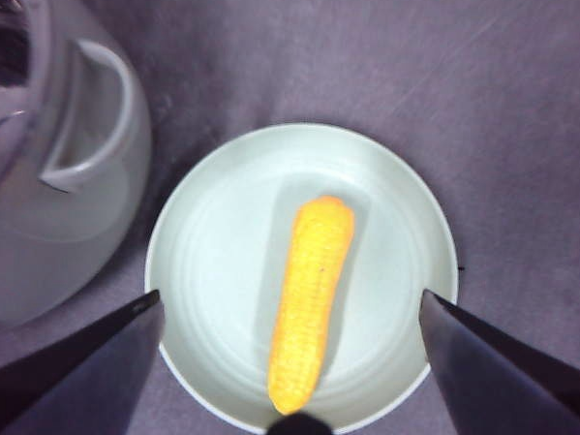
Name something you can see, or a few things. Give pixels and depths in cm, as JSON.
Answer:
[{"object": "corn", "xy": [309, 300], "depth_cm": 26.4}, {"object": "plate", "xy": [217, 237], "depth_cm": 31.5}]

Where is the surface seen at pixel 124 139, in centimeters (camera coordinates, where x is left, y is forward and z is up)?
(8.0, 21.1, 3.8)

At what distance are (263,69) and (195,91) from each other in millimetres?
57

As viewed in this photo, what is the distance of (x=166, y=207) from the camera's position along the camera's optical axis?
30.0 cm

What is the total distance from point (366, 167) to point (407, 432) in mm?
176

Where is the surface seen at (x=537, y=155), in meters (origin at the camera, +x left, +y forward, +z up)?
(-0.176, 0.310, 0.044)

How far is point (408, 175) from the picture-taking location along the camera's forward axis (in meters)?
0.290

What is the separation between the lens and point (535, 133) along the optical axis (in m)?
0.314

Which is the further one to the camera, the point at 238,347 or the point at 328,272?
the point at 238,347

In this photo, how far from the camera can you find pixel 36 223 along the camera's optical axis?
8.68 inches

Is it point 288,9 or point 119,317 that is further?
point 288,9

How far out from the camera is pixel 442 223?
281 millimetres

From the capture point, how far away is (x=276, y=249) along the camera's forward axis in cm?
31.1

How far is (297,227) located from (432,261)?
93 millimetres

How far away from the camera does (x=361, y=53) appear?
1.120 feet

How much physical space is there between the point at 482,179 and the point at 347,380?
0.552 feet

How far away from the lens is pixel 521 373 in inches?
2.87
